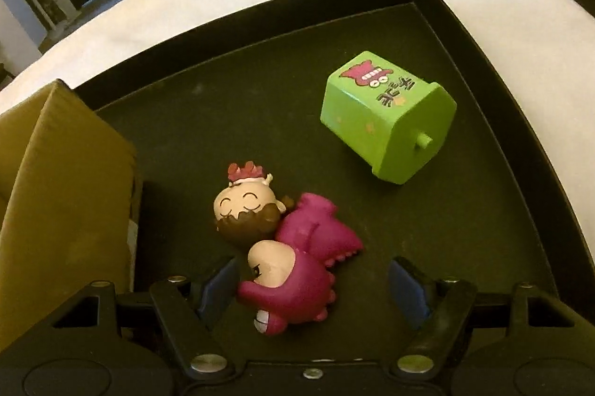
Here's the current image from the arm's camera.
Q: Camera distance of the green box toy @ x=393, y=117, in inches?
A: 5.5
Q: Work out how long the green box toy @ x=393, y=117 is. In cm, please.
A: 6.4
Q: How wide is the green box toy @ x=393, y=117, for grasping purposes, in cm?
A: 4.6
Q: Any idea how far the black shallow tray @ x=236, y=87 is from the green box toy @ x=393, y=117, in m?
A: 0.141
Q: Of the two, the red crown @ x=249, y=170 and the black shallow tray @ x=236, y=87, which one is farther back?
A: black shallow tray
